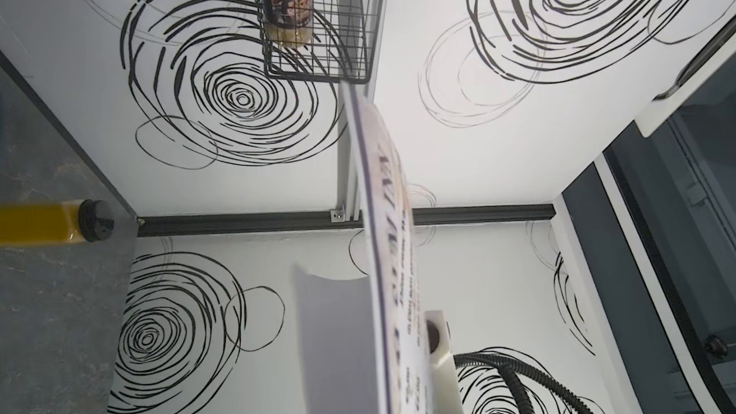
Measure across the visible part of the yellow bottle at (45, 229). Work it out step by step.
Actual size ≈ 4.1 cm
Edge pixels: (44, 203), (47, 245)
Size in pixels = √((47 − 44)² + (245 − 203)²) = 42 px
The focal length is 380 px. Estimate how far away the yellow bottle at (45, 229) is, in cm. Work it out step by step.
Distance = focal length × actual size / size in pixels = 380 × 4.1 / 42 = 37.1 cm
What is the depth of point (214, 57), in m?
0.503
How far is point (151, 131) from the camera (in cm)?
58.5
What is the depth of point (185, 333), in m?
0.713
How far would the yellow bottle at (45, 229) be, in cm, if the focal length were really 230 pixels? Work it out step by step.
Distance = focal length × actual size / size in pixels = 230 × 4.1 / 42 = 22.5 cm
